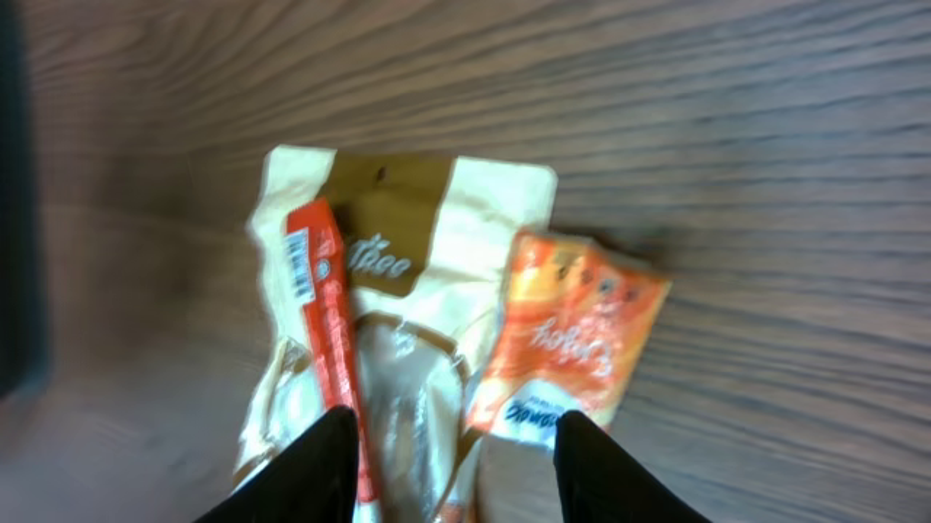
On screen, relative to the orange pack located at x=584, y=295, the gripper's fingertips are lower.
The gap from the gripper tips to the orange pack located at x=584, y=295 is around 0.075 m.
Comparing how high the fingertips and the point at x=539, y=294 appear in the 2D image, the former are lower.
